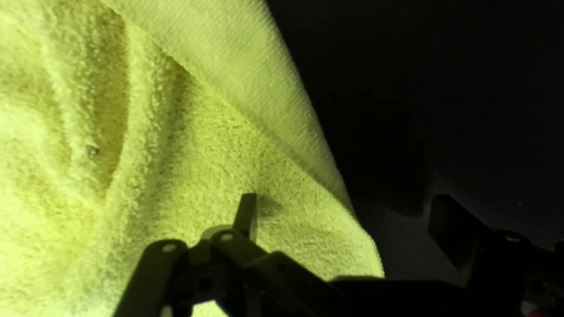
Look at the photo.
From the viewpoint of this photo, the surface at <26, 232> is 0.17 m away.
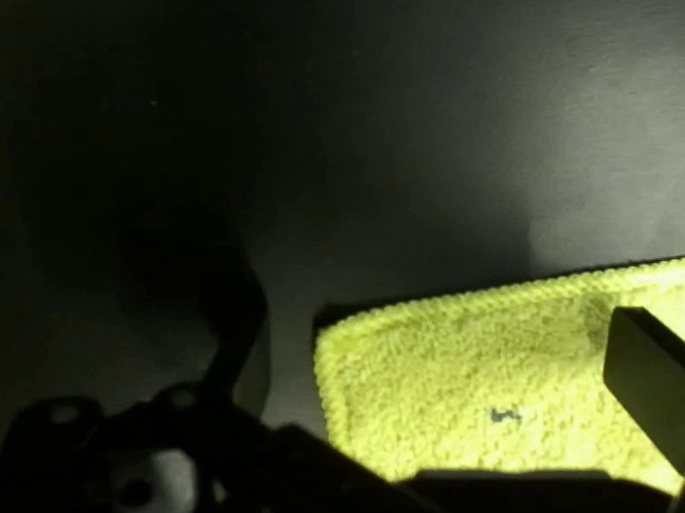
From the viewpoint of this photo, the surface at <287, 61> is 0.14 m away.
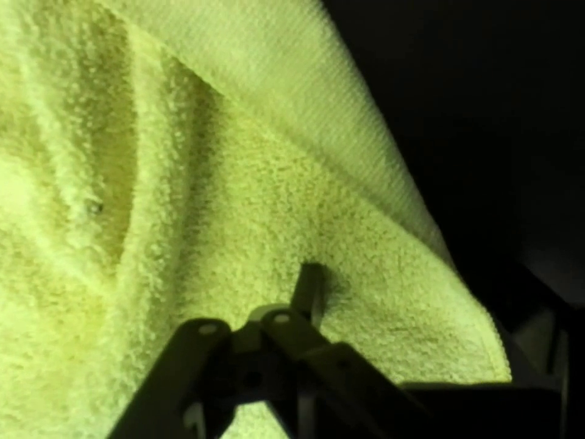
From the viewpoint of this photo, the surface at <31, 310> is 0.18 m away.
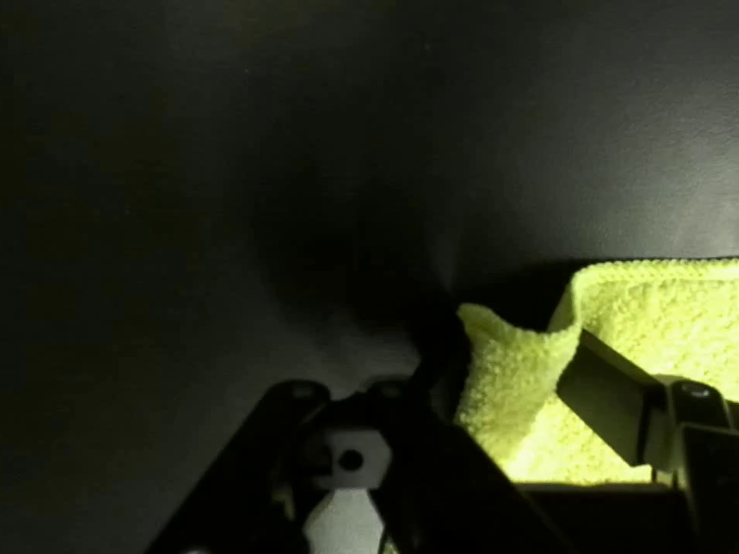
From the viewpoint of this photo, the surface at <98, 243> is 0.15 m away.
